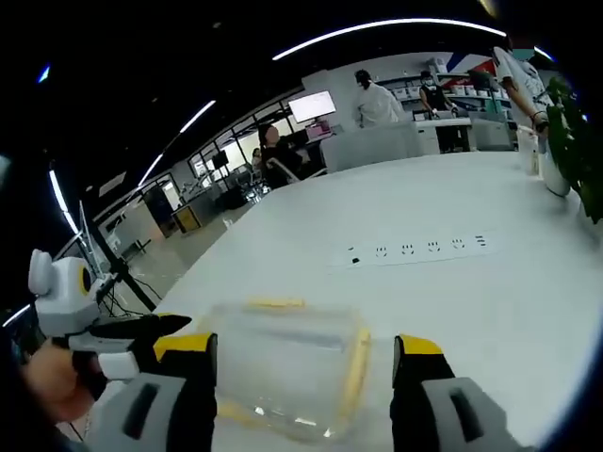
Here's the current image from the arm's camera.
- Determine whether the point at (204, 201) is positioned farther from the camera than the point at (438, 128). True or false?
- True.
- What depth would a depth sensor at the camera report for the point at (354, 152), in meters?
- 0.78 metres.
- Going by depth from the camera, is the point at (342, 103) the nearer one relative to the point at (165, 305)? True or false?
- False.
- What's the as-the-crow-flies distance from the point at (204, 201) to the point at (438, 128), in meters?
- 4.90 metres.
